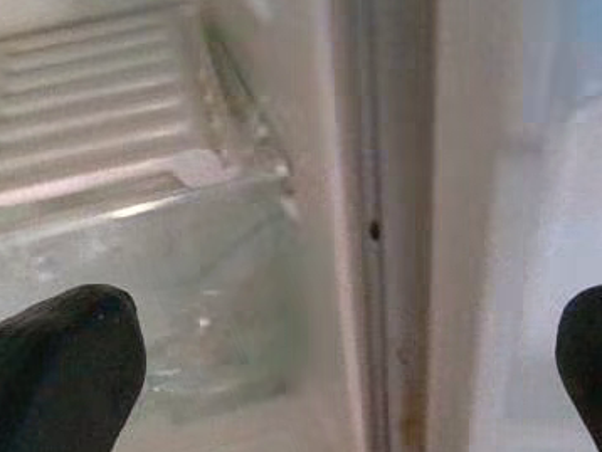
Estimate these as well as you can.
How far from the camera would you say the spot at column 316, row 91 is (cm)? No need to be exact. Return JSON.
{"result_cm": 27}
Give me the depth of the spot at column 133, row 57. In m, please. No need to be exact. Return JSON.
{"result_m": 0.46}
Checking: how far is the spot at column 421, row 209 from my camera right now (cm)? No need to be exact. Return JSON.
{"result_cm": 30}
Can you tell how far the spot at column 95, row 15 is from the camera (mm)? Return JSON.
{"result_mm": 536}
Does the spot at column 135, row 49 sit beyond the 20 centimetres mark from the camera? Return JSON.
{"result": true}
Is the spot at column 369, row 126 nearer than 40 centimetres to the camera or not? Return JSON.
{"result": true}
